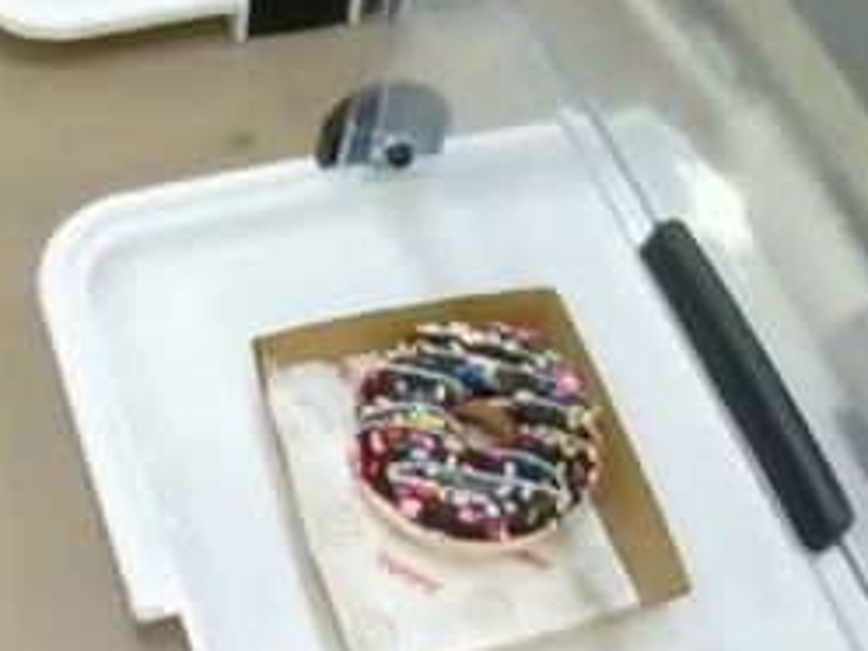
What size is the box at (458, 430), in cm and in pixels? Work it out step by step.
True size ≈ 13.9 cm
Edges: (421, 301), (519, 644)
Size in the image = sqrt((519 - 421)^2 + (644 - 301)^2) = 357 px
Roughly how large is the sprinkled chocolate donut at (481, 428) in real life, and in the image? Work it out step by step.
True size ≈ 8.9 cm
Edges: (359, 423), (597, 441)
Size in the image = sqrt((597 - 359)^2 + (441 - 423)^2) = 239 px
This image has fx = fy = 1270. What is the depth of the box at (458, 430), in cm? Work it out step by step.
Distance = focal length * true size / size in the image = 1270 * 13.9 / 357 = 49.4 cm
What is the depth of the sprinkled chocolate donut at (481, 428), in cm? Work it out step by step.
Distance = focal length * true size / size in the image = 1270 * 8.9 / 239 = 47.3 cm
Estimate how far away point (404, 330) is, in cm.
49.9
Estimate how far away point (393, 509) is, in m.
0.456
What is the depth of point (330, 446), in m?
0.477
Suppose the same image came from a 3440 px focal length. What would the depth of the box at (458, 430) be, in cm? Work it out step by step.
Distance = focal length * true size / size in the image = 3440 * 13.9 / 357 = 133.9 cm
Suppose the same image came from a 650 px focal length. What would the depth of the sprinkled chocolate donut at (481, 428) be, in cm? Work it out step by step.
Distance = focal length * true size / size in the image = 650 * 8.9 / 239 = 24.2 cm
